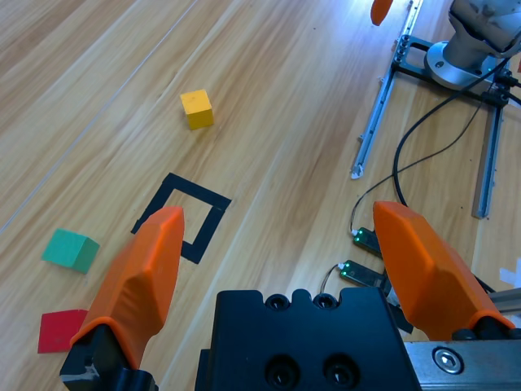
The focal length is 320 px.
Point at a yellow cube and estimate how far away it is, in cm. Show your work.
Position in the image: (196, 102)
Edge pixels: (193, 91), (202, 126)
Apparent size = sqrt((202 - 193)**2 + (126 - 91)**2) = 36 px
True size ~ 5.4 cm
Distance = focal length * true size / apparent size = 320 * 5.4 / 36 = 48.0 cm
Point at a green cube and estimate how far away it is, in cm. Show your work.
Position in the image: (73, 250)
Edge pixels: (49, 243), (93, 257)
Apparent size = sqrt((93 - 49)**2 + (257 - 243)**2) = 46 px
True size ~ 5.3 cm
Distance = focal length * true size / apparent size = 320 * 5.3 / 46 = 36.9 cm
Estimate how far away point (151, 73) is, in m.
0.548
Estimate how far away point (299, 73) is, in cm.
57.0
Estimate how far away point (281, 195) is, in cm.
46.9
